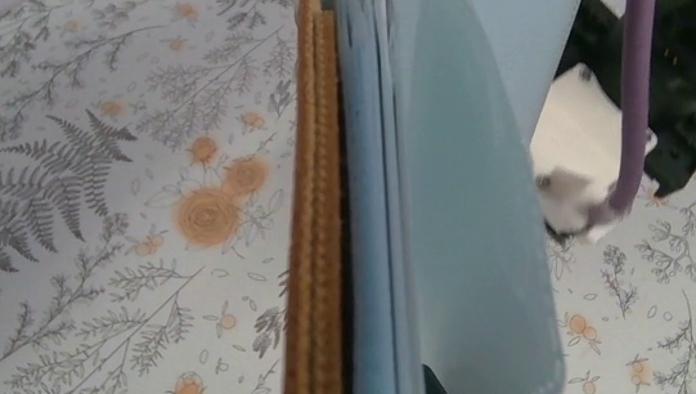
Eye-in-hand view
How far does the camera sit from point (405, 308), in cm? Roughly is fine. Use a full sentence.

The camera sees point (405, 308) at a depth of 7 centimetres.

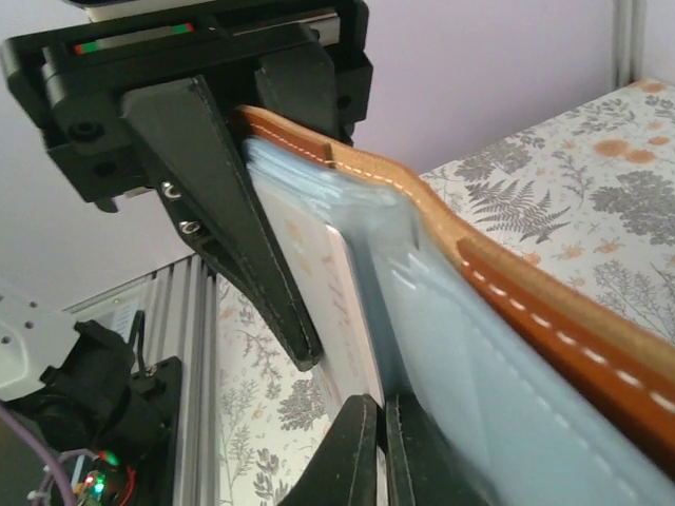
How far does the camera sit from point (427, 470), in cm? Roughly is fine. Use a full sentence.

The camera sees point (427, 470) at a depth of 6 centimetres.

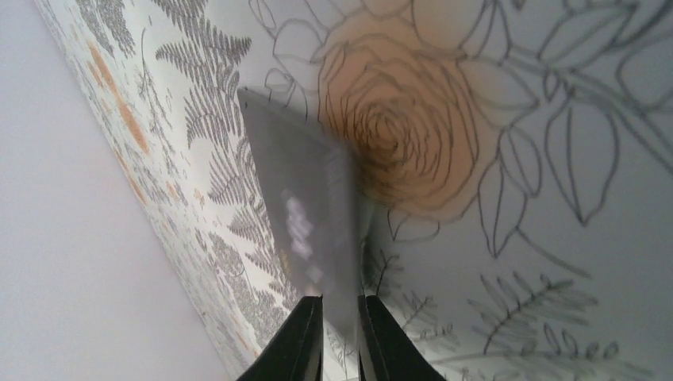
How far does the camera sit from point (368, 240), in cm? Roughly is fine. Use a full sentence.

The camera sees point (368, 240) at a depth of 9 centimetres.

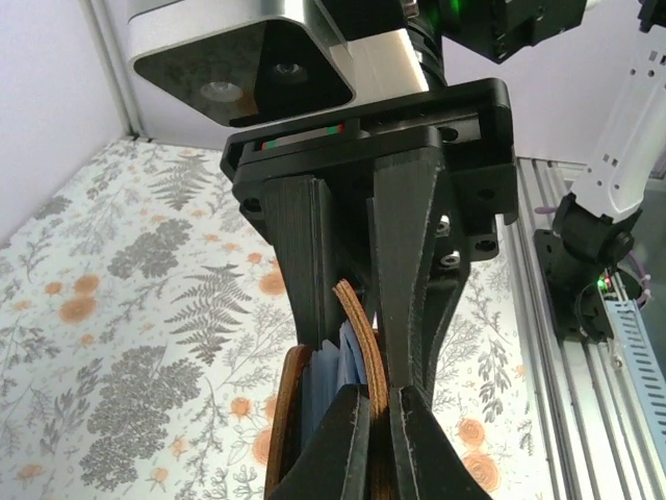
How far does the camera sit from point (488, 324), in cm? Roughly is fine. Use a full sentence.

The camera sees point (488, 324) at a depth of 55 centimetres.

